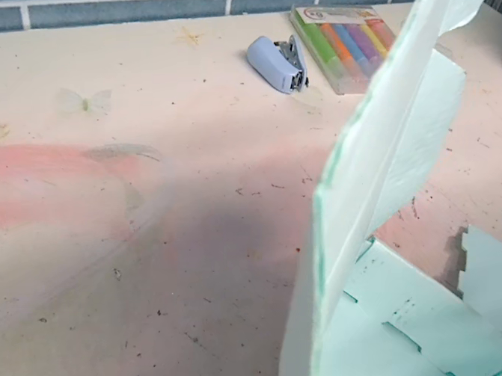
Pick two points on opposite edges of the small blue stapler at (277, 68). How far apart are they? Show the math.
Real span ≈ 5.2 cm
Endpoints: (268, 37), (284, 92)
Apparent span = √((284 − 268)² + (92 − 37)²) = 57 px
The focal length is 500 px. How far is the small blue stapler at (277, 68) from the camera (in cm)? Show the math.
Distance from the camera = focal length × real span ÷ apparent span = 500 × 5.2 ÷ 57 = 45.6 cm
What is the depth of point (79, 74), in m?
0.434
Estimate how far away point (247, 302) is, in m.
0.309
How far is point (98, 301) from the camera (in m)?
0.292
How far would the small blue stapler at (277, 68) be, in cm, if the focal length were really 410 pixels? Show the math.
Distance from the camera = focal length × real span ÷ apparent span = 410 × 5.2 ÷ 57 = 37.4 cm
